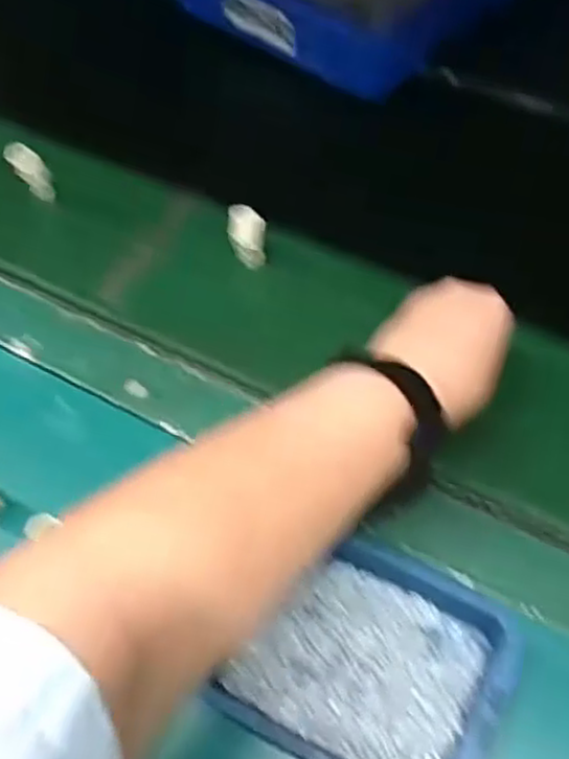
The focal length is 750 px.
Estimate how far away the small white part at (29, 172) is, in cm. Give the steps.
Endpoints: (8, 143), (53, 202)
Actual span ≈ 6.1 cm
Apparent span = sqrt((53 - 8)^2 + (202 - 143)^2) = 74 px
Depth = focal length * actual span / apparent span = 750 * 6.1 / 74 = 61.8 cm
